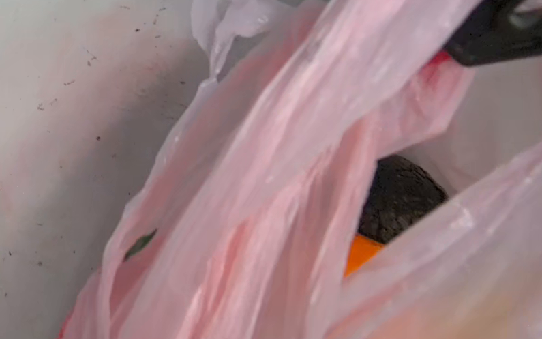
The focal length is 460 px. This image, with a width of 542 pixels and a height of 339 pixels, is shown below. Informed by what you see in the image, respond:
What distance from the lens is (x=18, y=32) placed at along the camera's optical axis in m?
0.36

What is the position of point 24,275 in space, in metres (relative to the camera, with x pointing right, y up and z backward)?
(-0.166, -0.070, -0.286)

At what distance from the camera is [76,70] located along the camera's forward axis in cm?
34.2

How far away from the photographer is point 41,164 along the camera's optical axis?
1.031ft

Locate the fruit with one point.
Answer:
(402, 200)

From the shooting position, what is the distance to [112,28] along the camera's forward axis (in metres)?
0.35

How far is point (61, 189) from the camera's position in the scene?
30.7cm

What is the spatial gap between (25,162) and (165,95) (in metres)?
0.12

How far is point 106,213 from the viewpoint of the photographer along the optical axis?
30.0 cm

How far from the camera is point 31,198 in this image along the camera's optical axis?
0.30 meters

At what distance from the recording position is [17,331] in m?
0.27

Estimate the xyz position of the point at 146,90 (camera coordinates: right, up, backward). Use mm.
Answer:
(-92, 54, -333)
